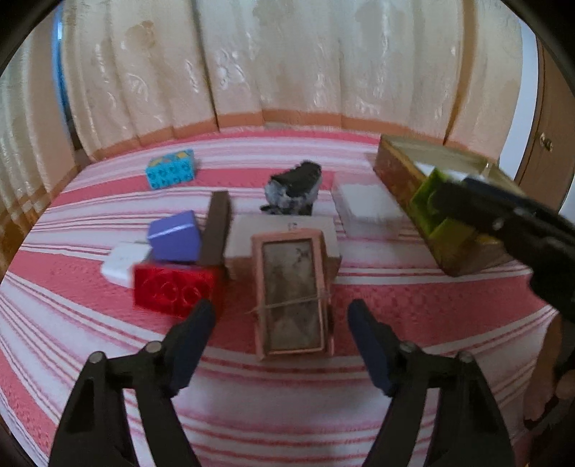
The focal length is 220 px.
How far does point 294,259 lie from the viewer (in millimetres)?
128

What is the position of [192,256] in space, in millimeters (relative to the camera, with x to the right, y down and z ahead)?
(-69, 9, 162)

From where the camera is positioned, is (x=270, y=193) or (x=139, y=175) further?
(x=139, y=175)

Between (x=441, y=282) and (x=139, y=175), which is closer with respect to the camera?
(x=441, y=282)

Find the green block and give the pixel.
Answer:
(428,206)

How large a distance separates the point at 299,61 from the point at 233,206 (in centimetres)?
30.3

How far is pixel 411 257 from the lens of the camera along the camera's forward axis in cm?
17.6

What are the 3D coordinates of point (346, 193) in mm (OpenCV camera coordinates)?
(62, -50, 200)

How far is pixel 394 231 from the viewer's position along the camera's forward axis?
183 mm

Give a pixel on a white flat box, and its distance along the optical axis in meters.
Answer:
[366, 208], 0.185 meters

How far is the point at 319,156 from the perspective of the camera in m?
0.307

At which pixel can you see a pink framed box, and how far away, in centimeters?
(293, 294), 12.2 centimeters

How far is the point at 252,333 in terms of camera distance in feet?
0.447

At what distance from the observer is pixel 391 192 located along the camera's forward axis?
0.792 ft

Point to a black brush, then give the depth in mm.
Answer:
(295,186), 169 mm

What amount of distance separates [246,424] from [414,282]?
0.536 feet

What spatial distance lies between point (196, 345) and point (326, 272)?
0.083 meters

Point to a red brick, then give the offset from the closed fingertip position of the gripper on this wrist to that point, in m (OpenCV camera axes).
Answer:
(176, 287), offset (-0.064, -0.009, -0.007)

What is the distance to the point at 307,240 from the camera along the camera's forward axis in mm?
130

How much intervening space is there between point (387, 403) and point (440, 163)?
0.366 m

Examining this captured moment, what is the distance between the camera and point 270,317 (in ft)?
0.392

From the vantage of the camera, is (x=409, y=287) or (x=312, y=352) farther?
(x=409, y=287)

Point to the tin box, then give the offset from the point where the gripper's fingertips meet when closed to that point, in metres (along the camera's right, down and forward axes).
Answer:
(403, 169), offset (0.135, -0.120, 0.076)
